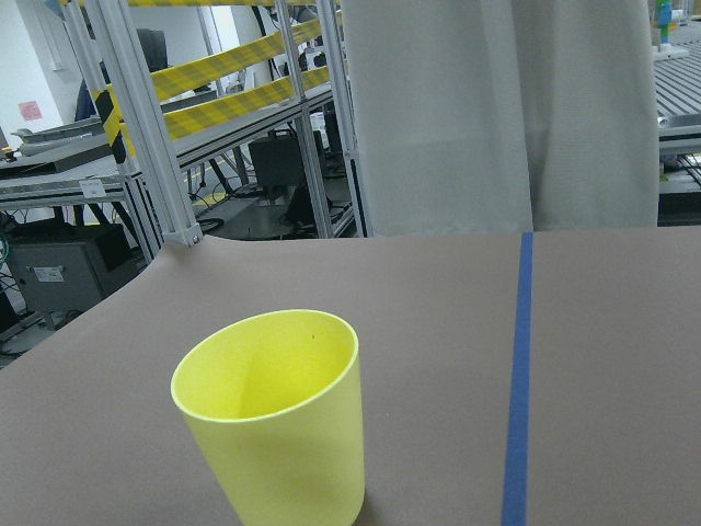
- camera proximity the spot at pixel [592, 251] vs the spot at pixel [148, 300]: spot at pixel [592, 251]
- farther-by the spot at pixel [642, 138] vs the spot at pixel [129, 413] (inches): 22.1
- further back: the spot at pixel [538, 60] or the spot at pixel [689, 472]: spot at pixel [538, 60]
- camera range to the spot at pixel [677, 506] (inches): 8.6
